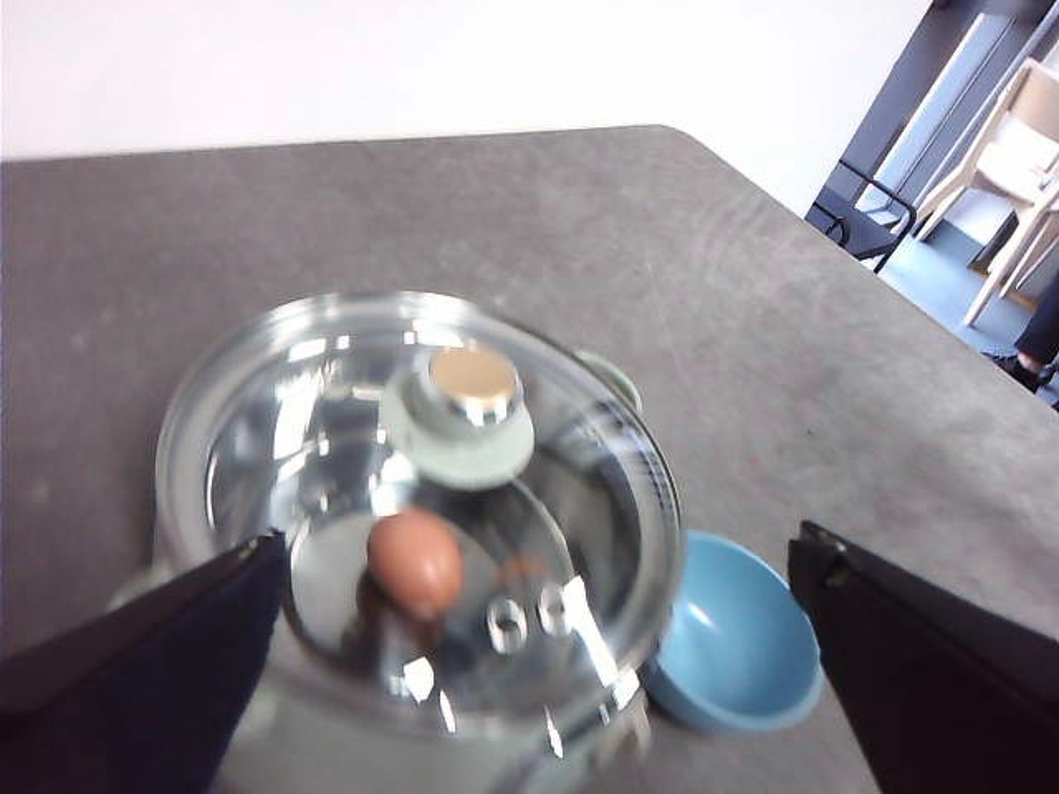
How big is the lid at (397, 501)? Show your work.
Real size ≈ 23.4 cm
Edges: (166, 417), (669, 601)
Size in the image = √((669 − 166)² + (601 − 417)²) = 536 px
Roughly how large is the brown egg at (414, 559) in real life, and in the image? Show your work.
Real size ≈ 5.7 cm
Edges: (392, 515), (442, 614)
Size in the image = √((442 − 392)² + (614 − 515)²) = 111 px
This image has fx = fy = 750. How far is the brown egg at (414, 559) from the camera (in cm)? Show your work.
Depth = focal length × real size / size in the image = 750 × 5.7 / 111 = 38.5 cm
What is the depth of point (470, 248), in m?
0.734
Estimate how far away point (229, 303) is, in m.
0.580
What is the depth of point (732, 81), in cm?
117.9
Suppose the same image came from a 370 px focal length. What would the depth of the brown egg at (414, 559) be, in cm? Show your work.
Depth = focal length × real size / size in the image = 370 × 5.7 / 111 = 19.0 cm
